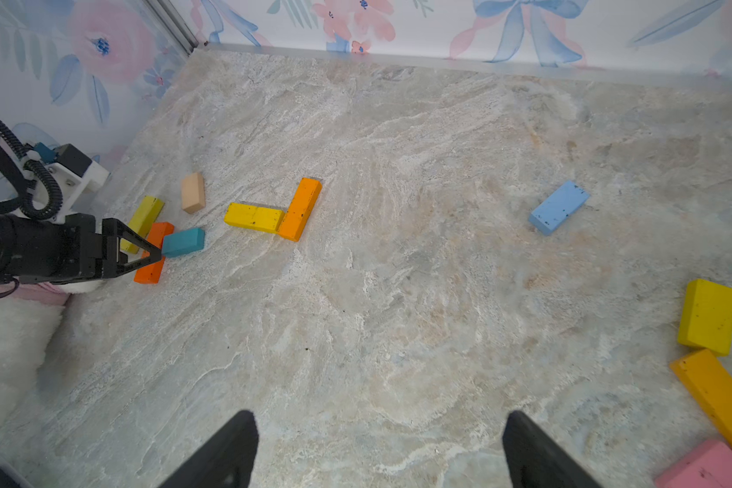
Sweeping your eyes across the image from right to left, which do you reach first, the light-blue brick at pixel x=565, y=201 or the yellow brick at pixel x=251, y=217?
Answer:
the light-blue brick
In 'from the camera, the yellow brick at pixel x=251, y=217 is on the ___ of the light-blue brick at pixel x=565, y=201', which option is correct, left or right?
Answer:
left
If the yellow wooden block at pixel x=707, y=321 were slid straight up to the top edge of the photo, would it still be in the right half?
Answer:
yes
With scissors working up from the picture's bottom, which of the light-blue brick at pixel x=565, y=201 or the pink brick at pixel x=710, y=476 do they reach first?
Answer:
the pink brick
Of the statements the pink brick at pixel x=710, y=476 is nearer or the yellow brick at pixel x=251, y=217 is nearer, regarding closeness to the lens, which one holds?
Answer:
the pink brick is nearer
